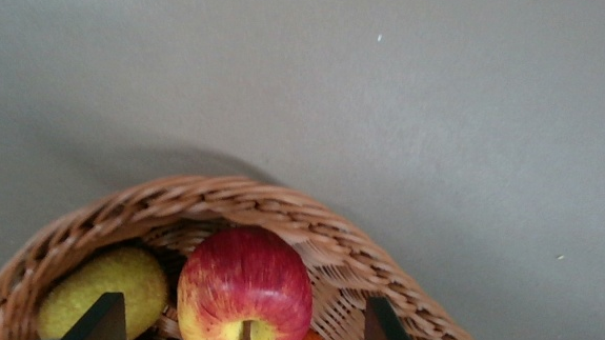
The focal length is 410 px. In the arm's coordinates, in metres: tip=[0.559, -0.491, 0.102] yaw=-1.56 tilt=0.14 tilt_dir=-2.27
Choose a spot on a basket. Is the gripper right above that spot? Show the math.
Basket: at (170, 213)
Spot straight below the gripper: (243, 291)
Gap right in the picture ~ -0.033 m
Gap up in the picture ~ 0.035 m
Picture right, in the arm's axes = (cos(yaw), sin(yaw)) = (cos(-1.56), sin(-1.56)) = (0.011, -1.000)
Picture up, in the arm's axes = (-sin(yaw), cos(yaw)) = (1.000, 0.011)
Move = gap right * picture right + gap up * picture up = -0.033 * (0.011, -1.000) + 0.035 * (1.000, 0.011) = (0.035, 0.033) m
Goal = tip + move = (0.559, -0.491) + (0.035, 0.033) = (0.594, -0.458) m
Distance to move = sqrt(0.035**2 + 0.033**2) = 0.048 m
Lined up (within 0.02 m)? 0.048 >= 0.02, so no
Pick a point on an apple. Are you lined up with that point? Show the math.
Apple: at (243, 286)
Spot straight below the gripper: (243, 291)
Gap right in the picture ~ 0.000 m
Gap up in the picture ~ 0.001 m
Picture right, in the arm's axes = (cos(yaw), sin(yaw)) = (cos(-1.56), sin(-1.56)) = (0.011, -1.000)
Picture up, in the arm's axes = (-sin(yaw), cos(yaw)) = (1.000, 0.011)
Move = gap right * picture right + gap up * picture up = 0.000 * (0.011, -1.000) + 0.001 * (1.000, 0.011) = (0.001, 0.000) m
Goal = tip + move = (0.559, -0.491) + (0.001, 0.000) = (0.560, -0.491) m
Distance to move = sqrt(0.001**2 + 0.000**2) = 0.001 m
Lined up (within 0.02 m)? 0.001 < 0.02, so yes
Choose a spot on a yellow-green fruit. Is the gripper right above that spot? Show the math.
Yellow-green fruit: at (128, 271)
Spot straight below the gripper: (243, 291)
Gap right in the picture ~ -0.056 m
Gap up in the picture ~ 0.004 m
Picture right, in the arm's axes = (cos(yaw), sin(yaw)) = (cos(-1.56), sin(-1.56)) = (0.011, -1.000)
Picture up, in the arm's axes = (-sin(yaw), cos(yaw)) = (1.000, 0.011)
Move = gap right * picture right + gap up * picture up = -0.056 * (0.011, -1.000) + 0.004 * (1.000, 0.011) = (0.003, 0.056) m
Goal = tip + move = (0.559, -0.491) + (0.003, 0.056) = (0.562, -0.435) m
Distance to move = sqrt(0.003**2 + 0.056**2) = 0.056 m
Lined up (within 0.02 m)? 0.056 >= 0.02, so no
